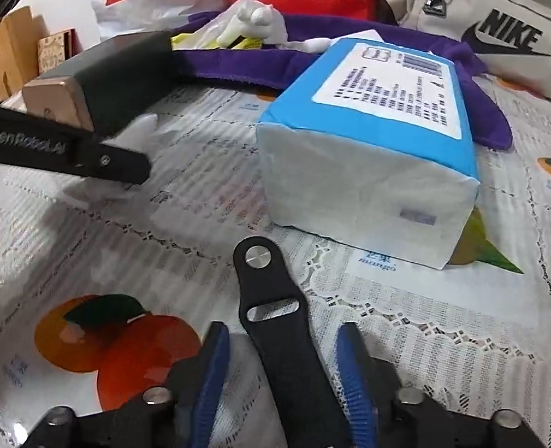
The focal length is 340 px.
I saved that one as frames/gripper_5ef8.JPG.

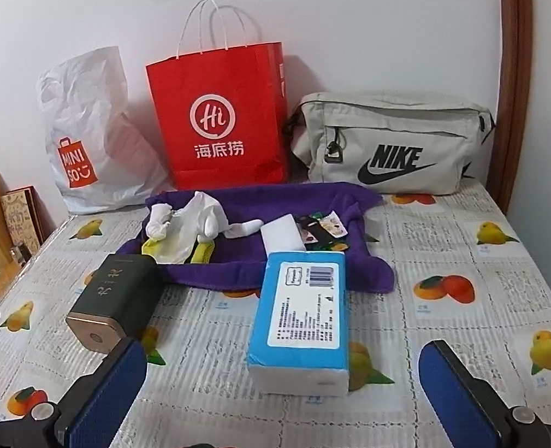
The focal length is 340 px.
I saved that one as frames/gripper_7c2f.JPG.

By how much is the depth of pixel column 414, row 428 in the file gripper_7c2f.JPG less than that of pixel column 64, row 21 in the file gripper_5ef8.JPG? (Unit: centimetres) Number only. 44.1
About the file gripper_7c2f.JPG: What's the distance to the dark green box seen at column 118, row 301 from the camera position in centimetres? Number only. 34.3
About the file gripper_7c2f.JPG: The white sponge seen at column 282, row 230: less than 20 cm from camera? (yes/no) No.
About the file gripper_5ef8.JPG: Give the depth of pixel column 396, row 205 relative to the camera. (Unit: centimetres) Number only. 12.6
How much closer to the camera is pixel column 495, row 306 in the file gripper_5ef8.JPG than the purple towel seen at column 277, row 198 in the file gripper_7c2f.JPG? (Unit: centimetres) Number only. 45.7
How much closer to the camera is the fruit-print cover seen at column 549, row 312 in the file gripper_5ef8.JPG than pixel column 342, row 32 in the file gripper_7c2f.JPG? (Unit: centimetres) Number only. 46.3
